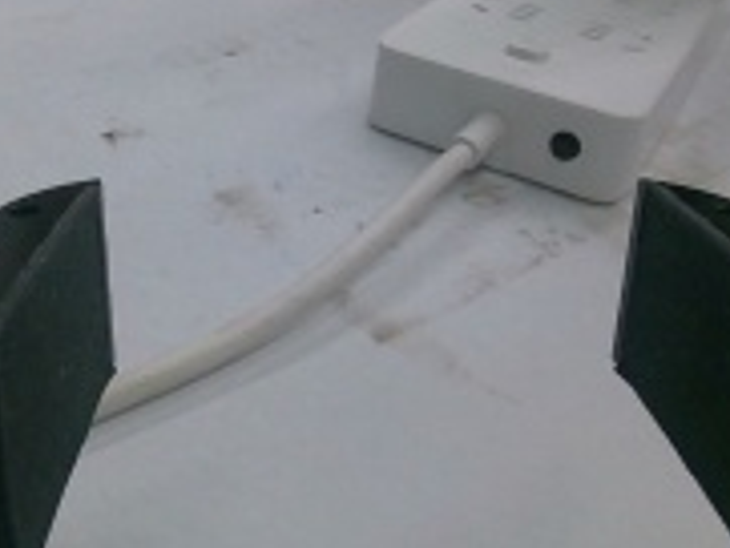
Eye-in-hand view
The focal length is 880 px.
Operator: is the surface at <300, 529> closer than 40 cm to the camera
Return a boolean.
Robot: true
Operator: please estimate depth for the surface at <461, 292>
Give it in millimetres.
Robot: 229 mm
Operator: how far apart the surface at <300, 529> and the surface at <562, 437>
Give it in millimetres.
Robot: 62 mm
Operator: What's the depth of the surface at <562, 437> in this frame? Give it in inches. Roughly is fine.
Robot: 8 in
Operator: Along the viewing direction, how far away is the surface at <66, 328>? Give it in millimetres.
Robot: 90 mm
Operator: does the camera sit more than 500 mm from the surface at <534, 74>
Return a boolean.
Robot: false
